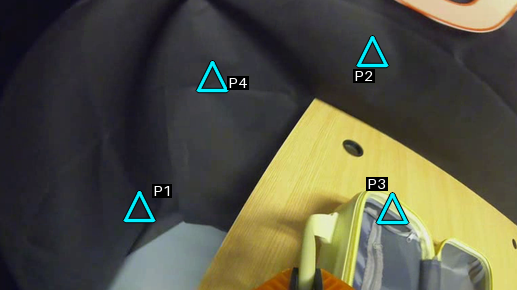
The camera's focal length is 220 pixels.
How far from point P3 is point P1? The actual distance between point P1 and point P3 is close to 30.8 in.
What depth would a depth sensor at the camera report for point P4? The camera's distance to point P4 comes out to 21.4 in.
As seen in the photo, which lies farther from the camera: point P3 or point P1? Out of point P3 and point P1, the one further from the camera is point P1.
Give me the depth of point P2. From the lens, point P2 is about 15.3 in away.
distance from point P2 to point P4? The vector from point P2 to point P4 has a length of 15.5 in.
